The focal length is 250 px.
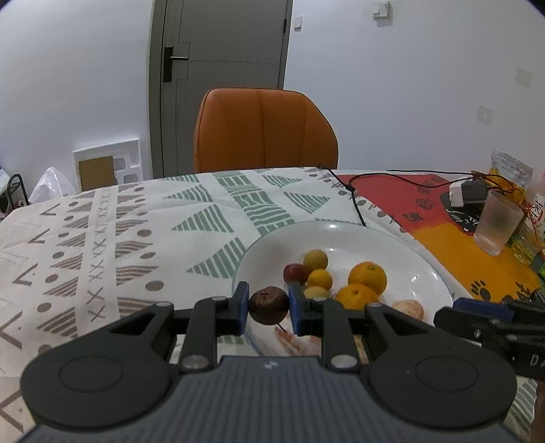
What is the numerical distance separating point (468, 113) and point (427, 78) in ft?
0.677

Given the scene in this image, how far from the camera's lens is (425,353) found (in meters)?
0.055

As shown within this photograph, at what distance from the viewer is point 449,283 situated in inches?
9.79

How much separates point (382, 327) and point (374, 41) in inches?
46.78

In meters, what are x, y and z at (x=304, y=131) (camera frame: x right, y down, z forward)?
(0.110, -0.311, 0.774)

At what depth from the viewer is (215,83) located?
1.381 meters

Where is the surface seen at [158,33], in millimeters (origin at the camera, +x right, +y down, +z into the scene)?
(-656, -1137, 1050)

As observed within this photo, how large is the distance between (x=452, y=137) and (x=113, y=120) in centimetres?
170.6

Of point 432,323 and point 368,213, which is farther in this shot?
point 368,213

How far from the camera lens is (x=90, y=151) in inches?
48.06

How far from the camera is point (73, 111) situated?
1060mm

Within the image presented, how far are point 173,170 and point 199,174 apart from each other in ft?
4.123

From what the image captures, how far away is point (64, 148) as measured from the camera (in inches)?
45.06

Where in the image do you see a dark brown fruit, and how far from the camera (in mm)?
(268, 305), 124 mm

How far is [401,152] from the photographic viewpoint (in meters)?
0.877

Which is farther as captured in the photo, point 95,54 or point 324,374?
point 95,54

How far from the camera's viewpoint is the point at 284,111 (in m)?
0.743

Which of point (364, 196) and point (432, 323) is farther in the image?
point (364, 196)
